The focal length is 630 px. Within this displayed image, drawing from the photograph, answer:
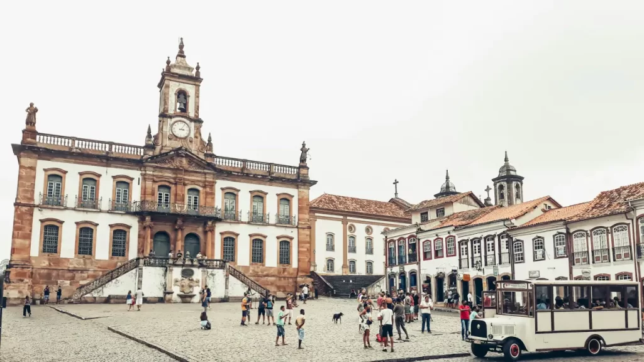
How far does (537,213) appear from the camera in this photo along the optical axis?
126 ft

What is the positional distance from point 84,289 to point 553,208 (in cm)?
2899

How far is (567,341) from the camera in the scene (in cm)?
1755

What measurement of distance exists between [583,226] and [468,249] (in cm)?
879

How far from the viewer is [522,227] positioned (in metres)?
35.9

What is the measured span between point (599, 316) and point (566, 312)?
1215mm

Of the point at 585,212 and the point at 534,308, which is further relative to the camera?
the point at 585,212

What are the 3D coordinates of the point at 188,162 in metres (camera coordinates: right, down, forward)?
(-9.79, -1.37, 46.28)

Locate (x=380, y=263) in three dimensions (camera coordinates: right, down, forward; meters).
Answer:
(5.65, 8.03, 61.06)

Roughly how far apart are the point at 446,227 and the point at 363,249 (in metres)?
18.9

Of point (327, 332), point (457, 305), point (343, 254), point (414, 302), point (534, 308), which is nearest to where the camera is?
point (534, 308)

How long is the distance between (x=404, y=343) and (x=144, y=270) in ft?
76.6

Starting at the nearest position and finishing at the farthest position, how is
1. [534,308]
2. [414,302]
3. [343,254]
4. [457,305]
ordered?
1. [534,308]
2. [414,302]
3. [457,305]
4. [343,254]

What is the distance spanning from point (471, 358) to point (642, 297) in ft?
52.3

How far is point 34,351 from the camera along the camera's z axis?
17.8 meters

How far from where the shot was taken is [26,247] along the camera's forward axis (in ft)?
131

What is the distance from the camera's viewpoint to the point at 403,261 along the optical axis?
46.3 metres

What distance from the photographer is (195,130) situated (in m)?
47.6

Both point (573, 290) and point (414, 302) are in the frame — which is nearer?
point (573, 290)

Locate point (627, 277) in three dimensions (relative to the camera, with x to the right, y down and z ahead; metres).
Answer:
(14.62, 4.61, 30.05)

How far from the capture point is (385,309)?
712 inches

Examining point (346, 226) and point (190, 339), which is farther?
point (346, 226)

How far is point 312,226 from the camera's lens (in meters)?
57.1
